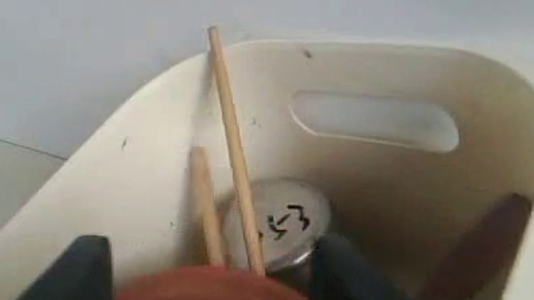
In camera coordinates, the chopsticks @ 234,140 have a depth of 0.282 meters.
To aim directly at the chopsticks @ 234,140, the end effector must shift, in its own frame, down.
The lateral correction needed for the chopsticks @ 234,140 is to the right.
